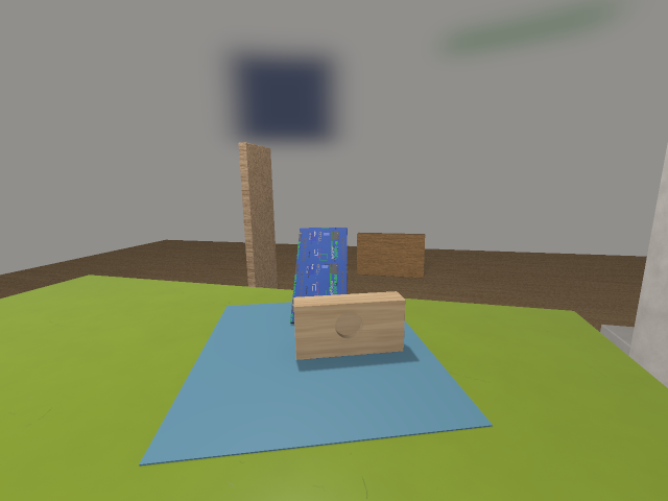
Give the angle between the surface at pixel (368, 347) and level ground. 90 deg
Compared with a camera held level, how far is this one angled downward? 11 deg
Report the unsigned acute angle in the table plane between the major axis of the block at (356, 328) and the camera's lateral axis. 8 deg
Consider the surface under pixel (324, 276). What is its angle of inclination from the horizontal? 46 deg
